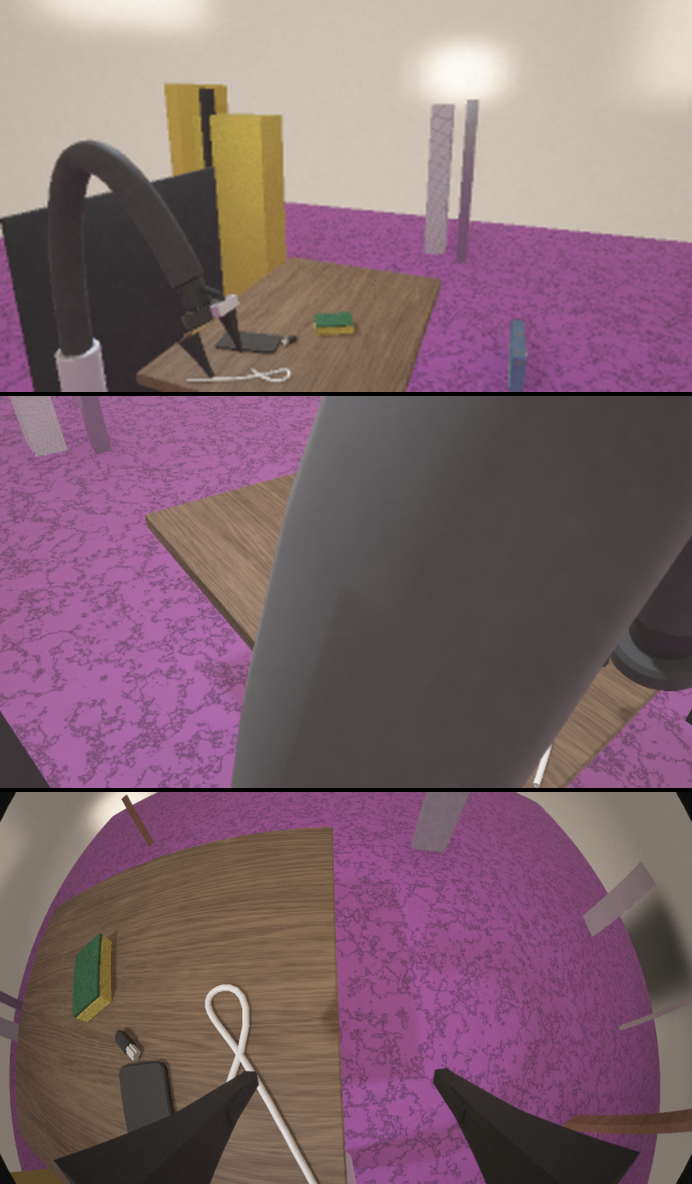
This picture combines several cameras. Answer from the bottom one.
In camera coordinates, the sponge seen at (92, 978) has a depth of 17.1 cm.
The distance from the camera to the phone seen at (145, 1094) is 15.6 cm.
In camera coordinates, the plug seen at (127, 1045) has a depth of 16.6 cm.
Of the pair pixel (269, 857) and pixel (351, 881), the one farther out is pixel (351, 881).
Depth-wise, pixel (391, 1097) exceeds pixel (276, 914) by 77.5 cm.
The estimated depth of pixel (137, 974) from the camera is 20.5 cm.
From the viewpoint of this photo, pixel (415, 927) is 132.7 cm away.
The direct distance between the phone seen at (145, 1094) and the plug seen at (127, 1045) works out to 5.4 cm.
